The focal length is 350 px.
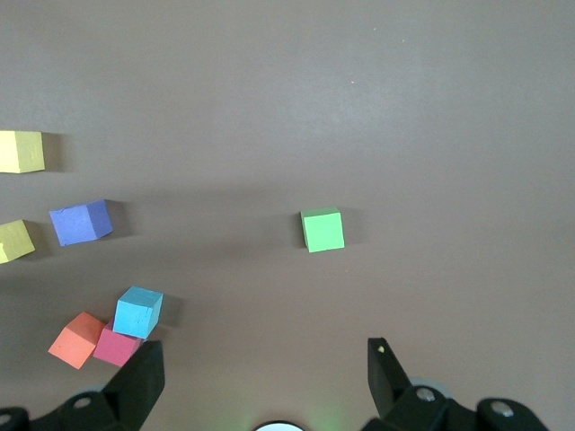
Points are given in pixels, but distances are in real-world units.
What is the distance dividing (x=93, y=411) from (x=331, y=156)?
0.535 metres

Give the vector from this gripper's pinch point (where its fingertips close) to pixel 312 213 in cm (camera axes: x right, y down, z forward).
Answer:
(4.9, -6.6, 42.1)

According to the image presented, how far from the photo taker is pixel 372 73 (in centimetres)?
56.4

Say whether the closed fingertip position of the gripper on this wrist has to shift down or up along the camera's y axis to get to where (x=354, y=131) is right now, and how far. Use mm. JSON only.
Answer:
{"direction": "up", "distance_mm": 203}

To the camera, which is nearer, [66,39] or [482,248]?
[66,39]

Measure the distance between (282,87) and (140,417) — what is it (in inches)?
20.81

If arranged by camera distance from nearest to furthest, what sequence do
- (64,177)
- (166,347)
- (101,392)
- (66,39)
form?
(101,392) → (66,39) → (64,177) → (166,347)

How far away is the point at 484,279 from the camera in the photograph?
644 mm

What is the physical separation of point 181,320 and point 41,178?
349mm

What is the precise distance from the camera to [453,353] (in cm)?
67.5

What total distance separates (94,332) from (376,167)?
1.904ft

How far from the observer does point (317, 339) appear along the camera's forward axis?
0.666 m

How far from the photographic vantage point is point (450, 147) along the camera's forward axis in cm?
59.1

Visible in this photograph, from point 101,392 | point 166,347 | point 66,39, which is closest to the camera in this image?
point 101,392

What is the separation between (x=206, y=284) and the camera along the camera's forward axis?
64.0 centimetres

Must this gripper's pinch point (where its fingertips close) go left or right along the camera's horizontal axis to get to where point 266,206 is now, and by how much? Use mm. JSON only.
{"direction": "left", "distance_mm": 30}

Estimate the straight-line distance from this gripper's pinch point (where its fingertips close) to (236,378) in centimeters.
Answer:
58.6

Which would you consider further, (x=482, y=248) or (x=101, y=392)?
(x=482, y=248)

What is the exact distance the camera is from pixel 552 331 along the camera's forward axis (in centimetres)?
66.8

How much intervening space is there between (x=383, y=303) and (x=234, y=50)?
51.2 centimetres

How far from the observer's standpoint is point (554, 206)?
2.020 feet

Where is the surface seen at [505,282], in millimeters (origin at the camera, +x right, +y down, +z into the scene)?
(404, 123, 645)

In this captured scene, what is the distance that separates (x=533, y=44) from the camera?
558 mm

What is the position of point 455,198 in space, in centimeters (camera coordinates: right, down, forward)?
(29.2, -3.2, 61.0)

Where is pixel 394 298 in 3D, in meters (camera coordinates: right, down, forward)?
(0.197, 0.153, 0.650)

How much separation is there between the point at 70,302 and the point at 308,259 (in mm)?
452

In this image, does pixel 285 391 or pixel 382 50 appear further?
pixel 285 391
